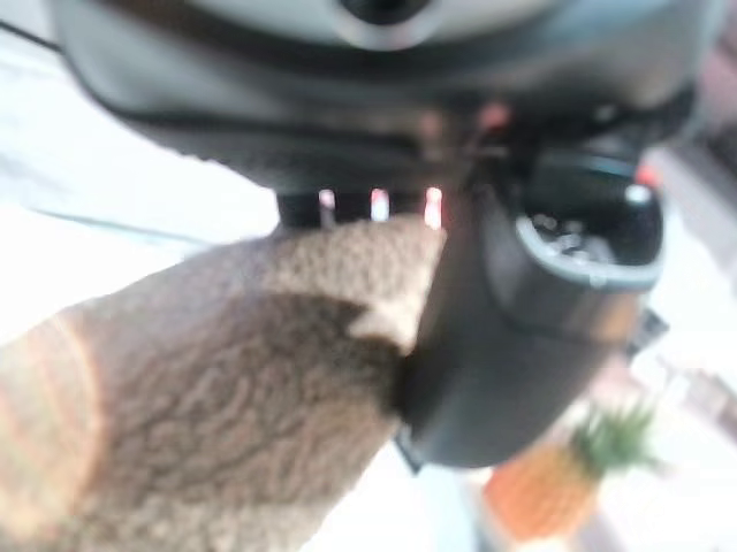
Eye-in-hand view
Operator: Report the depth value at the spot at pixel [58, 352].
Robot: 6.9 centimeters
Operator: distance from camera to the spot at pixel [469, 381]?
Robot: 6.9 centimeters
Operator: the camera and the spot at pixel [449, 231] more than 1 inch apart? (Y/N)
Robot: Y
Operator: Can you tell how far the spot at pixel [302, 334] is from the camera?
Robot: 8.6 centimeters
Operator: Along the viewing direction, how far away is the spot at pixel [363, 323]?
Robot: 9.2 centimeters
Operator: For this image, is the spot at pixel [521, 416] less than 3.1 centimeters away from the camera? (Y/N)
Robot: N
